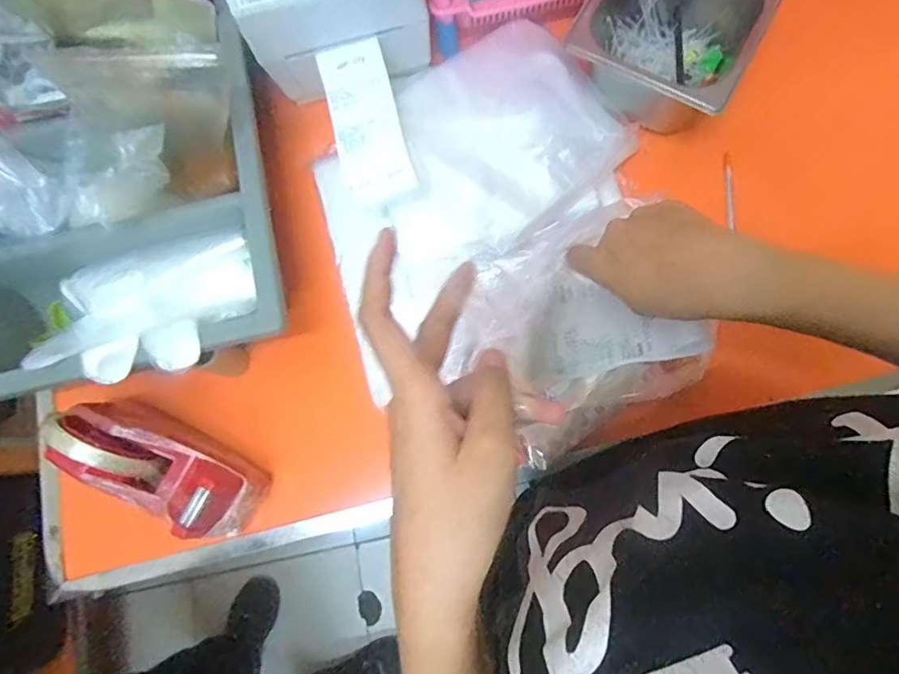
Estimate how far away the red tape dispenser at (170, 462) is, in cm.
46.8
